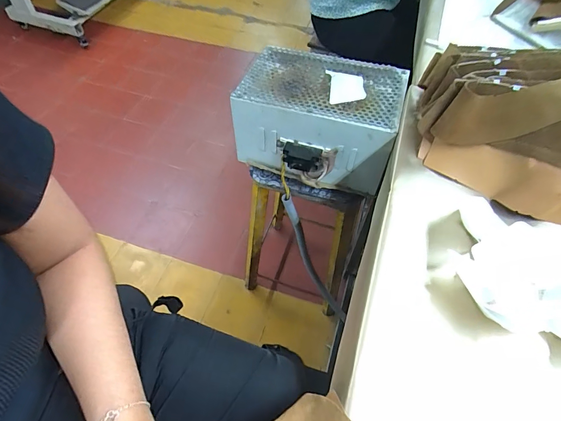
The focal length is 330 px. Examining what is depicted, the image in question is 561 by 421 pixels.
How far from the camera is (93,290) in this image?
0.308 metres

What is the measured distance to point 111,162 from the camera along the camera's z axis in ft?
4.952

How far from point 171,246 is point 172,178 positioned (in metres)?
0.333

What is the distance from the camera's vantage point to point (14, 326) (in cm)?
22.8

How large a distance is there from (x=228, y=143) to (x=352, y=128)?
1068 mm

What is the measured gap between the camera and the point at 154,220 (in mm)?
1312

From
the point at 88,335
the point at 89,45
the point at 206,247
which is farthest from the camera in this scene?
the point at 89,45

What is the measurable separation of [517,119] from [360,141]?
0.222m

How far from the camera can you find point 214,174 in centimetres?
148.2

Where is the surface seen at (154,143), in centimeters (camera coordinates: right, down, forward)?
(-59.3, -31.4, 157.4)

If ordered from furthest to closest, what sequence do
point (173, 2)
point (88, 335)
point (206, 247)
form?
point (173, 2) > point (206, 247) > point (88, 335)

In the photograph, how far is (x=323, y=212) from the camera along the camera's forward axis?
114.9cm

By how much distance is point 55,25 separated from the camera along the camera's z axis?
72.70 inches

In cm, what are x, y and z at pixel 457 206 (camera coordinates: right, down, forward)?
(24.1, -0.5, 45.5)

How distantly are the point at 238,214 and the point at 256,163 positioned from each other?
705 mm

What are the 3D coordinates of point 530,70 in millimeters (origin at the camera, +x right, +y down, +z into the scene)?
(343, -192, 460)

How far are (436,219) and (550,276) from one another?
134 millimetres

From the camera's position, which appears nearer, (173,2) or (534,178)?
(534,178)

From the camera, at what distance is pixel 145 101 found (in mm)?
1710

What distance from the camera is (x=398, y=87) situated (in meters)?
0.627

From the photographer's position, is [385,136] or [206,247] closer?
[385,136]

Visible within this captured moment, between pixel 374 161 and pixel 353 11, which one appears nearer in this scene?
pixel 374 161

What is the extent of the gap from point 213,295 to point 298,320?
30.0cm
